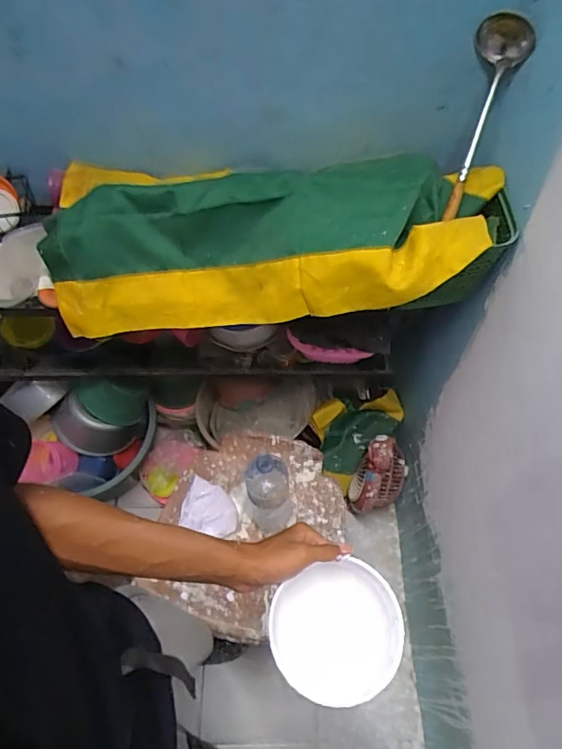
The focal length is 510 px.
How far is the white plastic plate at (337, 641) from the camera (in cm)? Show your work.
Edges: (342, 555), (341, 708)
Real size: about 16.3 cm
Size in the image = sqrt((342 - 341)^2 + (708 - 555)^2) = 153 px
Distance = focal length * real size / size in the image = 510 * 16.3 / 153 = 54.3 cm
